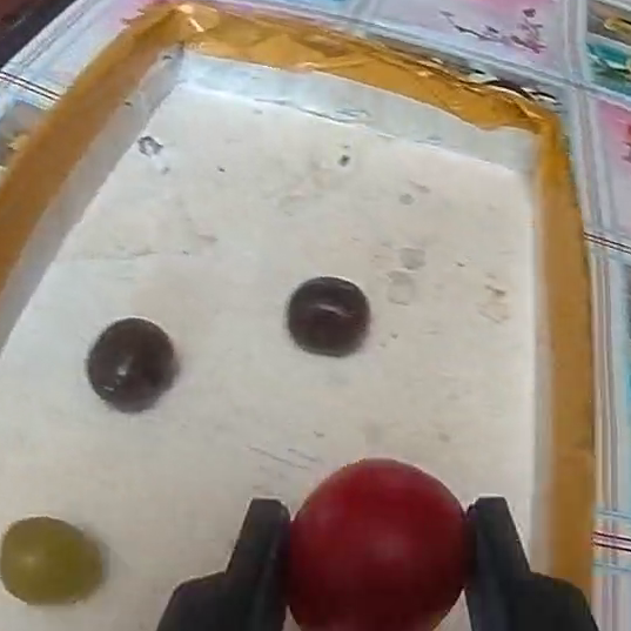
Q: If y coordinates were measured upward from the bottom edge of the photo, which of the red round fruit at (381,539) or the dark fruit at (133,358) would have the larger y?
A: The dark fruit
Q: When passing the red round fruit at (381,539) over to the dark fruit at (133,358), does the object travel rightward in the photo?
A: No
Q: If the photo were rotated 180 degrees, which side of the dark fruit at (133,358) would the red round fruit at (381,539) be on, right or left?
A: Left
